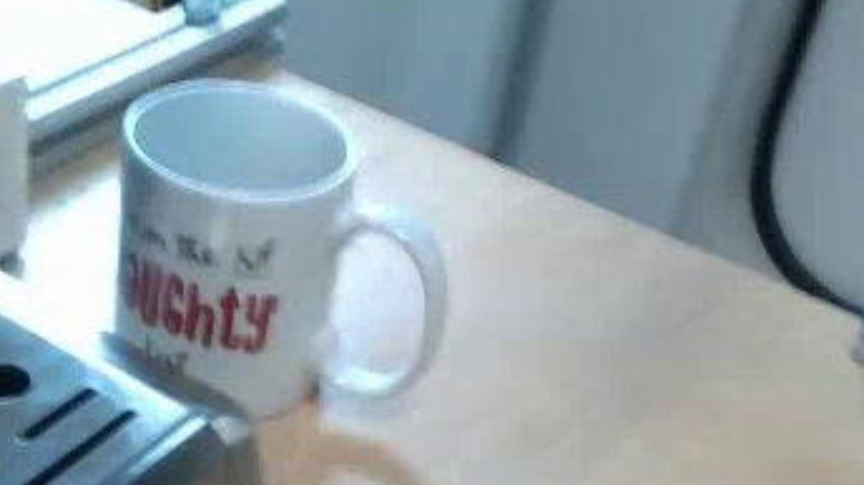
Q: How broad is the white mug at [244, 214]?
A: 11.0 cm
Q: How far away does the white mug at [244, 214] sit from the point where this was shot?
A: 49.5 cm
